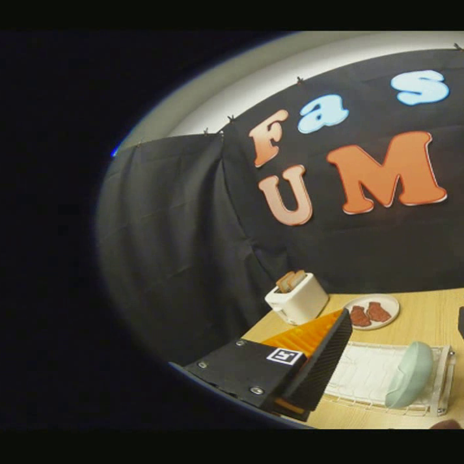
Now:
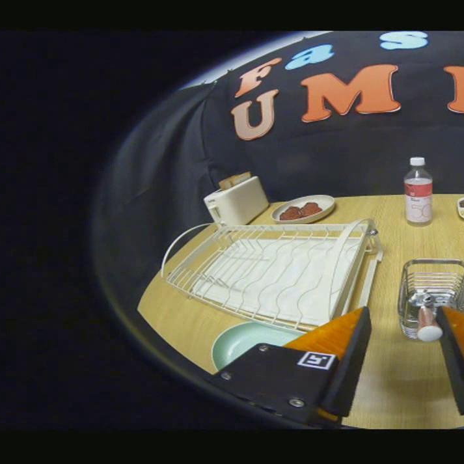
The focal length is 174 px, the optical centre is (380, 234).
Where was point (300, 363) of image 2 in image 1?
on the gripper
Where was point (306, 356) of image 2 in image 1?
on the gripper
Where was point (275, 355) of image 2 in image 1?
on the gripper
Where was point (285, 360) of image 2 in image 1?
on the gripper
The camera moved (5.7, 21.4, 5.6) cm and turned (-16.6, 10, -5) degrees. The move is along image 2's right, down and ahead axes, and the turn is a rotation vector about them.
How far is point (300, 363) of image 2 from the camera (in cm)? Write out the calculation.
In image 1: it moves with the camera, so can't triangulate
Depth by eye ≈ 6.0 cm
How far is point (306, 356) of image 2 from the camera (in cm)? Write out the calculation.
In image 1: it moves with the camera, so can't triangulate
Depth by eye ≈ 6.6 cm
